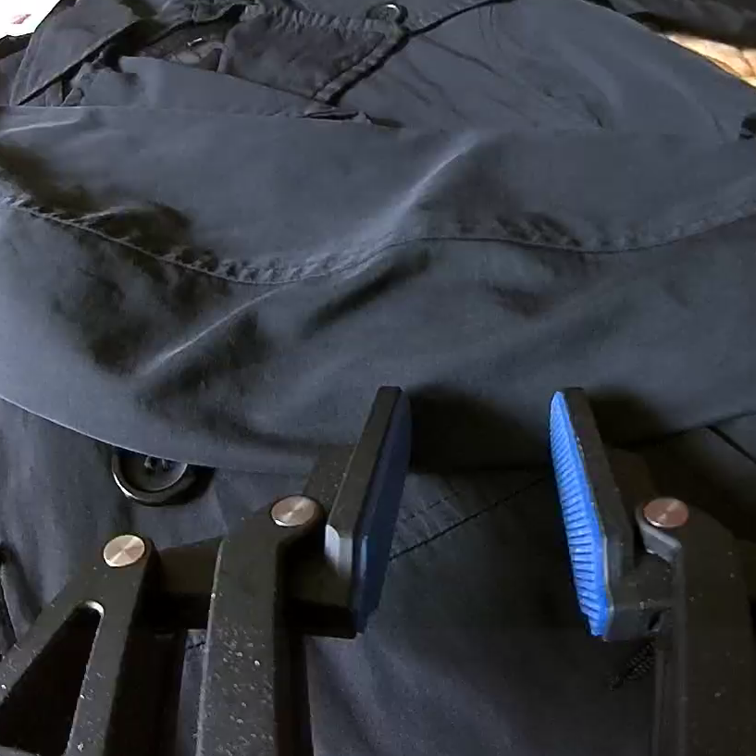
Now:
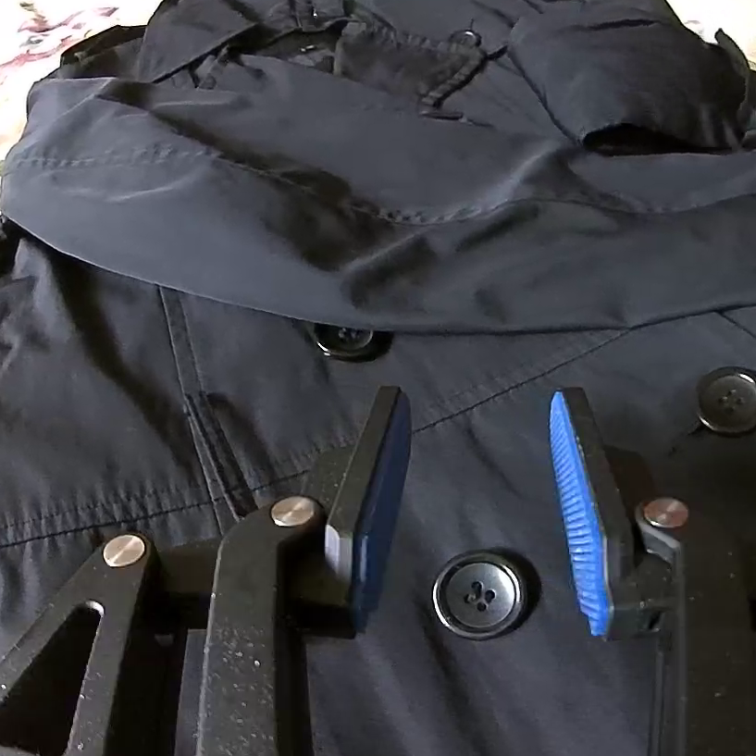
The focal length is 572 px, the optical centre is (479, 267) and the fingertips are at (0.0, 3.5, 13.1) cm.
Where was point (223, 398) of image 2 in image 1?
[11, 551]
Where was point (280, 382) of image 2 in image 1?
[69, 532]
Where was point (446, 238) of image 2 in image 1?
[289, 312]
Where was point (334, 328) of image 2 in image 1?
[137, 455]
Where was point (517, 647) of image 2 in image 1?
out of view
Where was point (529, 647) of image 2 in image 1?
out of view
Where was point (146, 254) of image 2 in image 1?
out of view
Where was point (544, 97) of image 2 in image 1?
[477, 79]
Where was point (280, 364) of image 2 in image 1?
[72, 504]
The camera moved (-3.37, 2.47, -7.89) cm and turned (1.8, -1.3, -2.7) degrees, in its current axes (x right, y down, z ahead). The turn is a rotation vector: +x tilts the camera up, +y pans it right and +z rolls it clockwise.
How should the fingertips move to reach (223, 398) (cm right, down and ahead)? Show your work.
Same point in image 1: (11, 551)
Lens distortion: too large to triangulate
Depth ≈ 17.0 cm
Right of the camera ≈ -8.4 cm
Down from the camera ≈ 4.3 cm
Offset = (right, down, depth) - fingertips = (-8.4, 4.3, 17.0) - (0.0, 3.5, 13.1) = (-8.4, 0.8, 3.9) cm
Between the fingers? no
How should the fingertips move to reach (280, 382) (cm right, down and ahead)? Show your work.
Same point in image 1: (69, 532)
Lens distortion: too large to triangulate
Depth ≈ 17.8 cm
Right of the camera ≈ -6.6 cm
Down from the camera ≈ 3.8 cm
Offset = (right, down, depth) - fingertips = (-6.6, 3.8, 17.8) - (0.0, 3.5, 13.1) = (-6.6, 0.3, 4.7) cm
Between the fingers? no
